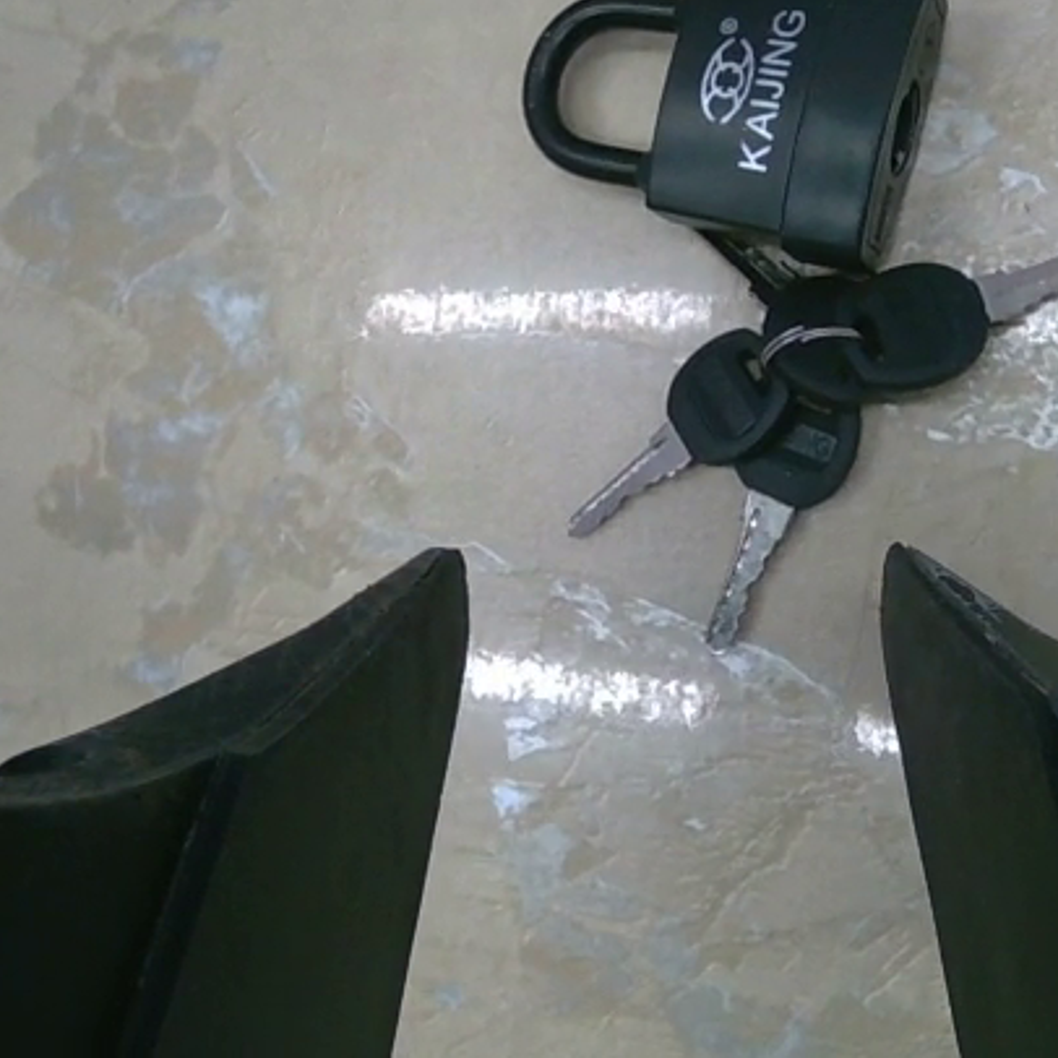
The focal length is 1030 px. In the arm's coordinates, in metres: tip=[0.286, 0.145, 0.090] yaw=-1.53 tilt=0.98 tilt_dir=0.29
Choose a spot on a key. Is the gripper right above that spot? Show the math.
Key: at (790, 478)
Spot straight below the gripper: (799, 551)
Offset right in the image ≈ 0.001 m
Offset up in the image ≈ 0.015 m
Image right, in the arm's axes = (cos(yaw), sin(yaw)) = (cos(-1.53), sin(-1.53)) = (0.041, -0.999)
Image up, in the arm's axes = (-sin(yaw), cos(yaw)) = (0.999, 0.041)
Move = offset right · image right + offset up · image up = 0.001 · (0.041, -0.999) + 0.015 · (0.999, 0.041) = (0.015, 0.000) m
Target = tip + move = (0.286, 0.145) + (0.015, 0.000) = (0.301, 0.145) m
Distance to move = √(0.015² + 0.000²) = 0.015 m
Lined up (within 0.02 m)? 0.015 < 0.02, so yes
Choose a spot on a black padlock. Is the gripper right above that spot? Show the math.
Black padlock: at (801, 74)
Spot straight below the gripper: (799, 551)
Offset right in the image ≈ 0.010 m
Offset up in the image ≈ 0.091 m
Image right, in the arm's axes = (cos(yaw), sin(yaw)) = (cos(-1.53), sin(-1.53)) = (0.041, -0.999)
Image up, in the arm's axes = (-sin(yaw), cos(yaw)) = (0.999, 0.041)
Move = offset right · image right + offset up · image up = 0.010 · (0.041, -0.999) + 0.091 · (0.999, 0.041) = (0.091, -0.006) m
Target = tip + move = (0.286, 0.145) + (0.091, -0.006) = (0.377, 0.139) m
Distance to move = √(0.091² + (-0.006)²) = 0.091 m
Lined up (within 0.02 m)? 0.091 ≥ 0.02, so no
